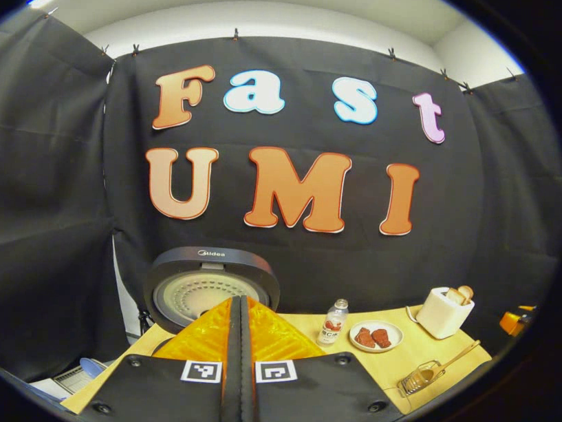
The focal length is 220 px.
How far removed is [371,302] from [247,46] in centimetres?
130.5

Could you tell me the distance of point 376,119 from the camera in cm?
69.2

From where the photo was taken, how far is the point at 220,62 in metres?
0.703

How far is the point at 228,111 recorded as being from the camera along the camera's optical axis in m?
0.728

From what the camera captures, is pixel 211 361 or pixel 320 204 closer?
pixel 211 361

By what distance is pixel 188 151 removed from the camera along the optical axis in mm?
748

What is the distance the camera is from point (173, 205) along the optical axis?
779 millimetres

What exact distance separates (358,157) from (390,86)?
40.0cm

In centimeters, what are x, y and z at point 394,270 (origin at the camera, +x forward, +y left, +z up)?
(74.4, -45.0, -25.5)

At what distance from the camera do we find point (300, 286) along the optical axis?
0.766 meters

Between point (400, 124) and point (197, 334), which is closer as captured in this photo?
point (197, 334)

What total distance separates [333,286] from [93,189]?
1.080 metres

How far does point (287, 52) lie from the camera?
0.686 metres

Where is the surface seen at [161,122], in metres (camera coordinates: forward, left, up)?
(0.738, 0.473, 0.418)

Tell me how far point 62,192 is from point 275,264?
34.04 inches

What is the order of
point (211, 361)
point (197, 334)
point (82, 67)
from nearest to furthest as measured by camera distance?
point (211, 361) < point (197, 334) < point (82, 67)

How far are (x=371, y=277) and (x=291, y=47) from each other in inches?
42.60

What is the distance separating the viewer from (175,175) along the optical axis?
76.6 cm

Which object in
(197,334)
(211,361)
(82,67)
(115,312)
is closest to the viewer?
(211,361)

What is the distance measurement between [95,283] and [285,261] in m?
0.837

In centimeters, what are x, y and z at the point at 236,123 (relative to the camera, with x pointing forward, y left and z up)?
(73.0, 14.7, 36.1)

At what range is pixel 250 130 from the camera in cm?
73.0

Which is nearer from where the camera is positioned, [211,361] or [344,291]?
[211,361]
